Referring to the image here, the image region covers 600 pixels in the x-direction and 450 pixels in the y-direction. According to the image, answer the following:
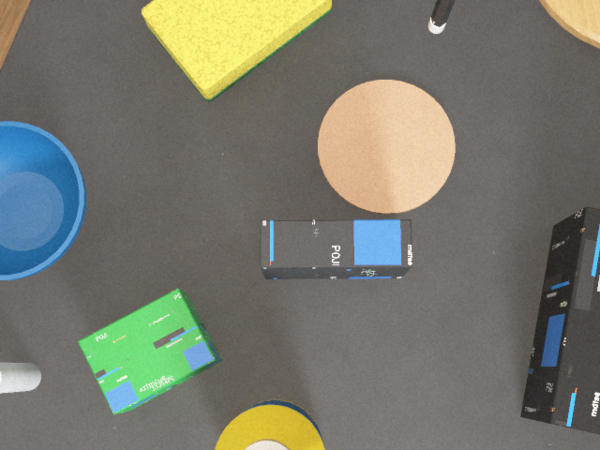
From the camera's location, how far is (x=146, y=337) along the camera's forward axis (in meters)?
0.529

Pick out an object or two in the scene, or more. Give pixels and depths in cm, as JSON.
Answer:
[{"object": "box", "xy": [335, 248], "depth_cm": 51.7}]

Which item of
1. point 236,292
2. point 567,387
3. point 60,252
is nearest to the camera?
point 567,387

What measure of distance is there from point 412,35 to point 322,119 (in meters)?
0.086

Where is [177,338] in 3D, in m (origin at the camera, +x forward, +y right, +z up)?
(0.529, -0.073, -0.068)

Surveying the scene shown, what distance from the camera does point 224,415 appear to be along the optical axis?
571mm

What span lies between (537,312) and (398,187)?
122mm

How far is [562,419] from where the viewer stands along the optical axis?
1.636ft

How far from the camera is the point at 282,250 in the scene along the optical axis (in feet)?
1.696

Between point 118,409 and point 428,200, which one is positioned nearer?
point 118,409

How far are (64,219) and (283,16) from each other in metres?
0.196

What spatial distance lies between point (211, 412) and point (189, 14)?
258 mm

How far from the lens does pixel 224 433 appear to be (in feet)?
1.554

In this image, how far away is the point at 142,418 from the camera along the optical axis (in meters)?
0.571

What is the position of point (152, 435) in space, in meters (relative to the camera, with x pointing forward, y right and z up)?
(0.569, -0.094, -0.134)

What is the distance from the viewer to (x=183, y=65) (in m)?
0.578

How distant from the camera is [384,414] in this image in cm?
57.0

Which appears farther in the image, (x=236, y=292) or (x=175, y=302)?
(x=236, y=292)
